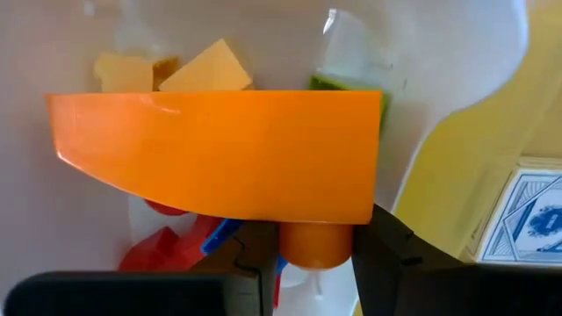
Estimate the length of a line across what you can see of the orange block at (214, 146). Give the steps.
Real span ≈ 3.6 cm
Opposite edges: (214, 91), (214, 215)
Span in the image = 215 - 91 = 124 px
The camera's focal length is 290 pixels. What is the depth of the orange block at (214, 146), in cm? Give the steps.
Depth = focal length * real span / span in the image = 290 * 3.6 / 124 = 8.4 cm
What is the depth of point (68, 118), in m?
0.089
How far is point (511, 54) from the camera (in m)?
0.065
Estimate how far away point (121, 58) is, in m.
0.102
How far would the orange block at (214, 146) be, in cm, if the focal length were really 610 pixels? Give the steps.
Depth = focal length * real span / span in the image = 610 * 3.6 / 124 = 17.7 cm
